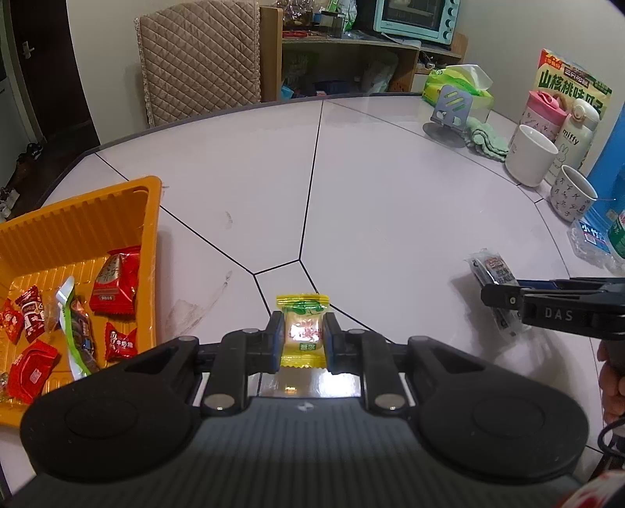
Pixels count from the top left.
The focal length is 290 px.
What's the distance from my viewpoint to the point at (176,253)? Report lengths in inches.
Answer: 10.6 in
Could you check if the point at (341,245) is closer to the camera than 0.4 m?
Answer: Yes
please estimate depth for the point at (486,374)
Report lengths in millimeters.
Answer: 62 mm
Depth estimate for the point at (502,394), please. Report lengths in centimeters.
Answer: 5.3 cm
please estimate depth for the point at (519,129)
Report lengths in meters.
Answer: 0.356 m
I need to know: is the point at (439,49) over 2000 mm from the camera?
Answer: No
